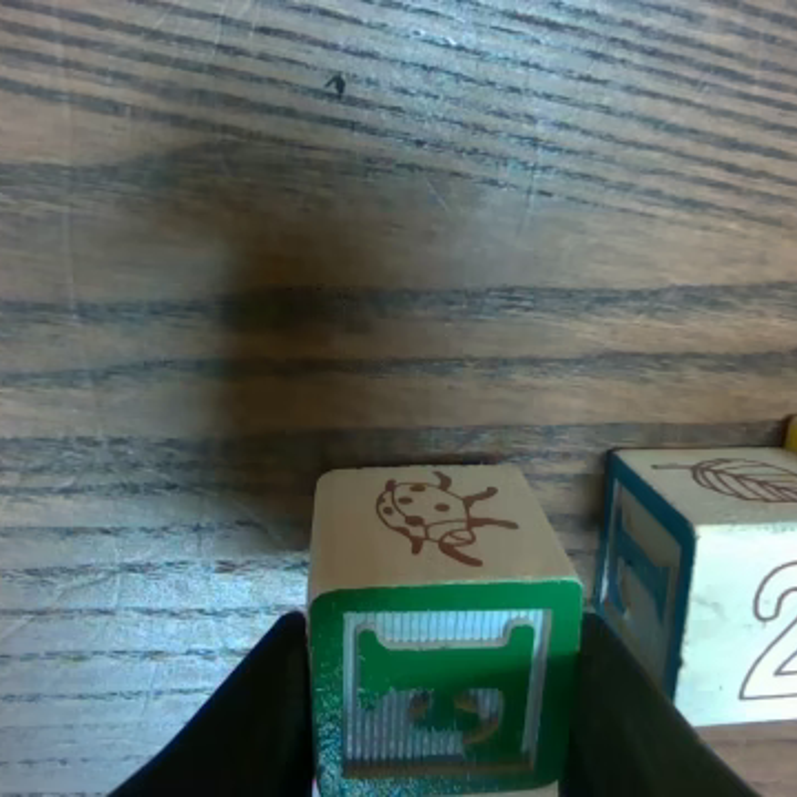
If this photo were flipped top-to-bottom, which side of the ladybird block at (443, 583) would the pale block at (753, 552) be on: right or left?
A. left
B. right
B.
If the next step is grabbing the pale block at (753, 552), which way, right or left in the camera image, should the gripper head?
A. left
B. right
B.
